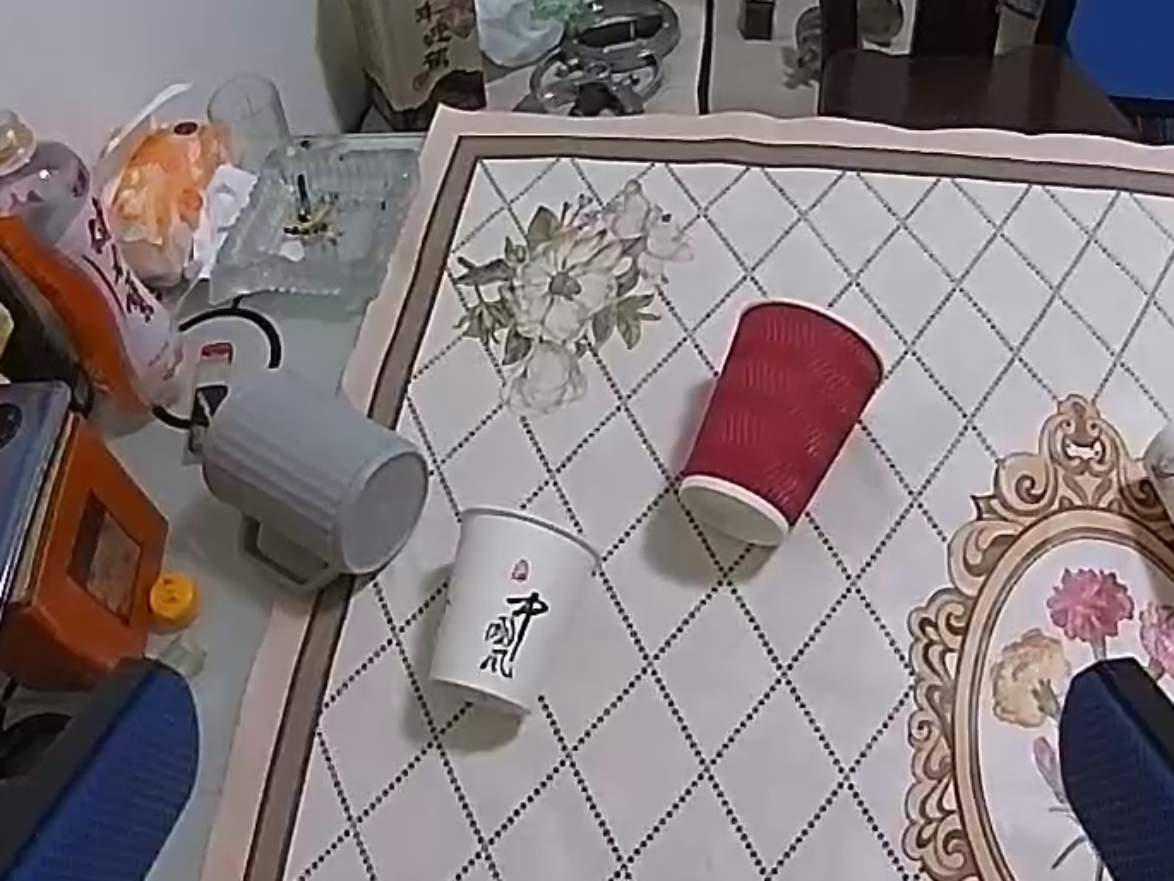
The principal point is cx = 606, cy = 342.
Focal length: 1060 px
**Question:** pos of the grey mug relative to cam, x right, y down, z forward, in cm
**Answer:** (-14.9, 5.8, 50.0)

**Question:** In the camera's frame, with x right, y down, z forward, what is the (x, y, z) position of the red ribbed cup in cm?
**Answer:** (7.7, 3.7, 51.1)

